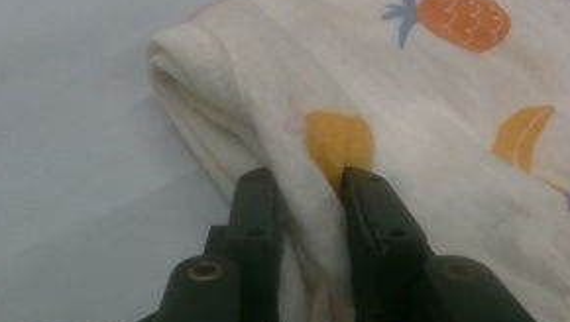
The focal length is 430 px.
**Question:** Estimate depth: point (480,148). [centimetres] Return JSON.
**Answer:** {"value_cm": 10.0}

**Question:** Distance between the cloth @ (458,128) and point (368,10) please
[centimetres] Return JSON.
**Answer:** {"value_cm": 4.3}

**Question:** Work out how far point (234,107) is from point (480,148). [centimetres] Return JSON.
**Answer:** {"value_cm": 5.7}

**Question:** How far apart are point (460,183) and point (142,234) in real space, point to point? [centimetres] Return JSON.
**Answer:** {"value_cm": 7.6}

